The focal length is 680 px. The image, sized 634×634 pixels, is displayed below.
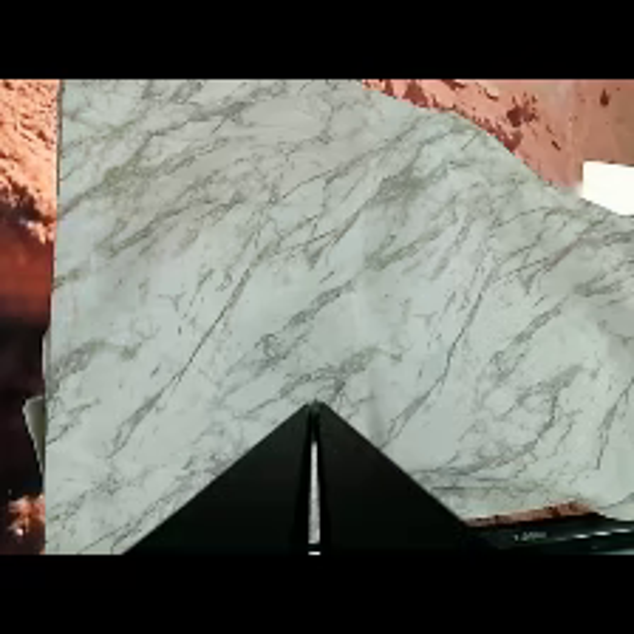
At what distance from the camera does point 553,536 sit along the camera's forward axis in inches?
19.15

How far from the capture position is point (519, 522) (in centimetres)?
48.2

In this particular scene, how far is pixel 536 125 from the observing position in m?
0.53

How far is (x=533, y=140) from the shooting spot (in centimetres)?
53.0

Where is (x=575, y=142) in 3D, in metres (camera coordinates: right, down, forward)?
(0.225, -0.149, 0.546)

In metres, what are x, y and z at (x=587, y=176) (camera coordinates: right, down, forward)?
(0.234, -0.122, 0.547)

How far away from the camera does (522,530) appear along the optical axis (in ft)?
1.57

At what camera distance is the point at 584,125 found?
1.805ft

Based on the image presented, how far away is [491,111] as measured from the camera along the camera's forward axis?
51.6 centimetres

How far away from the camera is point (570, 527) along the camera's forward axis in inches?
19.43

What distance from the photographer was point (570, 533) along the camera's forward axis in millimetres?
493
